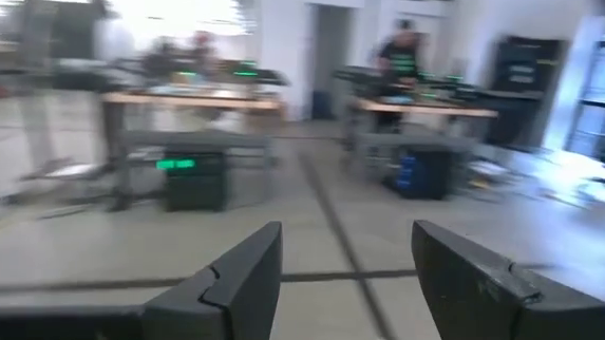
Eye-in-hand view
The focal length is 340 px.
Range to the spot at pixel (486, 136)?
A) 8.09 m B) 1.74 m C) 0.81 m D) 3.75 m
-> D)
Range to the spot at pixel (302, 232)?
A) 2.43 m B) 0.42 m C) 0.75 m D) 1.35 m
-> A)
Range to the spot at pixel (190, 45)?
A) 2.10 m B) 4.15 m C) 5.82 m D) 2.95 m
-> D)
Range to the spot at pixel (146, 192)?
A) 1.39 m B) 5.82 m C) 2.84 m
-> C)
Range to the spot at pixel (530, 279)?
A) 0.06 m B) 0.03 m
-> A)
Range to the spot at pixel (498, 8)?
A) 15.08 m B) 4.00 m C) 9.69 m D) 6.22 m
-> B)
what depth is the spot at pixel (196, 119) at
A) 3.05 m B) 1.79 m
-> A)
